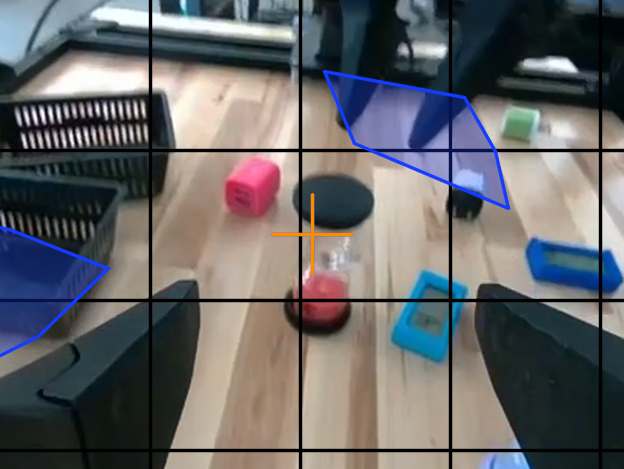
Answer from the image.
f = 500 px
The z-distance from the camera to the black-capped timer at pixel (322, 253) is 12 in.
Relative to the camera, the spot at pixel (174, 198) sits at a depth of 17 in.
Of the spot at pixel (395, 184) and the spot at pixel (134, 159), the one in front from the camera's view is the spot at pixel (134, 159).
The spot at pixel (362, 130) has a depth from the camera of 22 in.
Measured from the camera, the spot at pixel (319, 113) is 23 in away.
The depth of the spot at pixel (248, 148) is 20 in.
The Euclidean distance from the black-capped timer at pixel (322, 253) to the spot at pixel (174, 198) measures 7 in.
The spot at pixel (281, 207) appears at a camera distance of 17 in.
